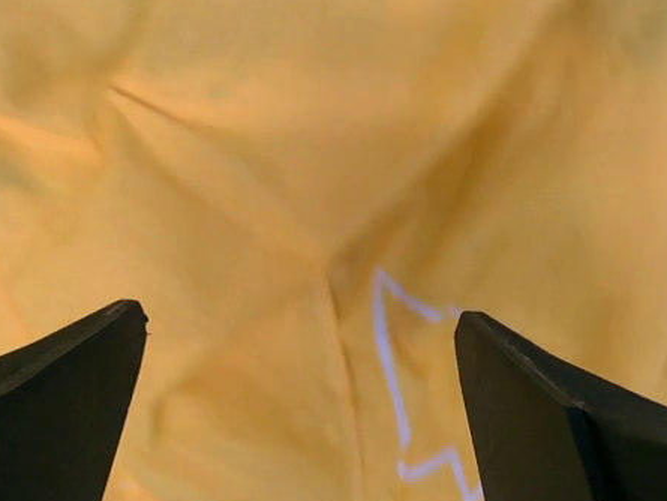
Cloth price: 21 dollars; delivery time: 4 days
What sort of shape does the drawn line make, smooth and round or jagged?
Jagged, with sharp corners
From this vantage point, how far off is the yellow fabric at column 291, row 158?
28.5 cm.
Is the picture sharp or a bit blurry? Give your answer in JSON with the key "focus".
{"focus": "a bit blurry"}
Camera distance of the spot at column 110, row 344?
12.8 cm.
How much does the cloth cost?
21 dollars
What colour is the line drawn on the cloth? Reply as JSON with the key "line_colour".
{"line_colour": "light purple"}
